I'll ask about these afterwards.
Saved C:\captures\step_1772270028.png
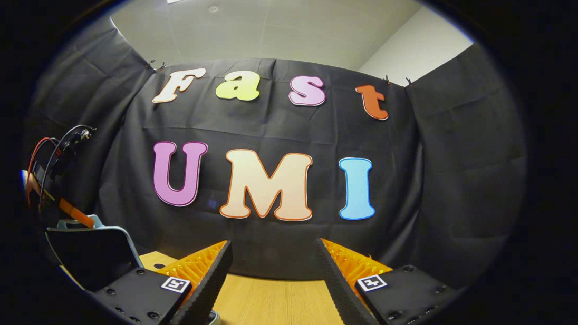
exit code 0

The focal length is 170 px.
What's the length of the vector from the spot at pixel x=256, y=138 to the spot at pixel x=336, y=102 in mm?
502 millimetres.

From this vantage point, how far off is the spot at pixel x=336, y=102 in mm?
862 millimetres.

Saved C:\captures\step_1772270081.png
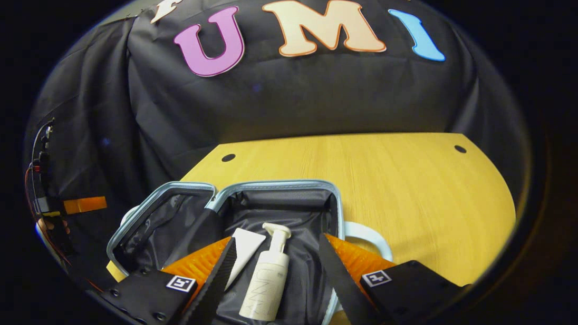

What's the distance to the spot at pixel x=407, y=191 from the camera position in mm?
332 millimetres.

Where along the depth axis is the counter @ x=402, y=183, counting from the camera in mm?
358 millimetres.

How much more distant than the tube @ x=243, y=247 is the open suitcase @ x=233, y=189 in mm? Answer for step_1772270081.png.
83 millimetres.

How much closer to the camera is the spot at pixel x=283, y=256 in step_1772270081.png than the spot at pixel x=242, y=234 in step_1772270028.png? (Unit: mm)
392 millimetres.

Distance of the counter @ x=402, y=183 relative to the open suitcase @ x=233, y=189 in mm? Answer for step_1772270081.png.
407 millimetres.

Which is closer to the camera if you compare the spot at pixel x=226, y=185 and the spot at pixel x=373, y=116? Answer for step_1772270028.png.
The spot at pixel x=226, y=185.

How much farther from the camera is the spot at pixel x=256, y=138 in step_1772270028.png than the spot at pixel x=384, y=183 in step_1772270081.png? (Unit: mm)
356 millimetres.

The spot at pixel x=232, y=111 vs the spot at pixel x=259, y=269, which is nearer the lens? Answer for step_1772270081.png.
The spot at pixel x=259, y=269.

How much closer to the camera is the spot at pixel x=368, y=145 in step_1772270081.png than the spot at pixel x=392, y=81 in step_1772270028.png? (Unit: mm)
790 millimetres.

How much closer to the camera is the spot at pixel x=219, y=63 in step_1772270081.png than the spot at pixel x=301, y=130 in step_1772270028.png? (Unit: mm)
295 millimetres.

